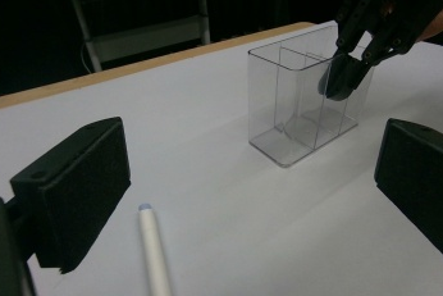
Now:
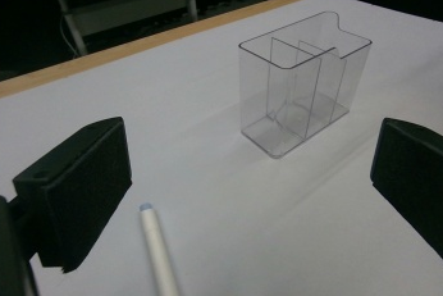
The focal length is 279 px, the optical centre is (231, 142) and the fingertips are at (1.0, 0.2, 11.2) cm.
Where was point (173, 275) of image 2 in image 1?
[168, 276]
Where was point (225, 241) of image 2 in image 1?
[226, 246]
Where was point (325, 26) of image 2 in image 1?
[332, 40]
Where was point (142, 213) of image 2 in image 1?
[141, 213]
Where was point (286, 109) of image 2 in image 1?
[294, 122]
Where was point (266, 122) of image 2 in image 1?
[275, 133]
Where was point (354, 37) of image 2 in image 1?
[361, 49]
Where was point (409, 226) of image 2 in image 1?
[415, 228]
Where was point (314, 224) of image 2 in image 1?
[322, 233]
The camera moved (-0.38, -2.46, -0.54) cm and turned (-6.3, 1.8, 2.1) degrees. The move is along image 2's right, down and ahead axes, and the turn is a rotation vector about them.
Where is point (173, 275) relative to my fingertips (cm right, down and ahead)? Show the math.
In image 1: (168, 276)
Lens distortion: small
Corrected for the turn = (168, 276) rotated by (6.3, -1.8, -2.1) degrees = (166, 243)
Disparity in y = 243 - 275 = -32 px
Pixels from centre = 243 - 142 = 101 px
Depth = (focal length * move down - pixels from centre * move ahead) / disparity = (279 * (-2.46) - 101 * (-0.54)) / (-32) = (-686.34 - (-54.54)) / (-32) = -631.8 / (-32) = 19.7 cm
Right of the camera = (x - centre x) * depth / focal length = (173 - 231) * 19.7 / 279 = -4.1 cm
Down from the camera = (y - centre y) * depth / focal length = (275 - 142) * 19.7 / 279 = 9.4 cm
Offset = (right, down, depth) - fingertips = (-4.1, 9.4, 19.7) - (1.0, 0.2, 11.2) = (-5.1, 9.2, 8.5) cm
Between the fingers? no
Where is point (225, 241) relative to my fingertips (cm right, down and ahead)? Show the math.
In image 1: (226, 246)
Lens distortion: small
Corrected for the turn = (226, 246) rotated by (6.3, -1.8, -2.1) degrees = (221, 213)
Disparity in y = 213 - 241 = -28 px
Pixels from centre = 213 - 142 = 71 px
Depth = (focal length * move down - pixels from centre * move ahead) / disparity = (279 * (-2.46) - 71 * (-0.54)) / (-28) = (-686.34 - (-38.34)) / (-28) = -648 / (-28) = 23.1 cm
Right of the camera = (x - centre x) * depth / focal length = (225 - 231) * 23.1 / 279 = -0.5 cm
Down from the camera = (y - centre y) * depth / focal length = (241 - 142) * 23.1 / 279 = 8.2 cm
Offset = (right, down, depth) - fingertips = (-0.5, 8.2, 23.1) - (1.0, 0.2, 11.2) = (-1.5, 8.0, 11.9) cm
Between the fingers? no
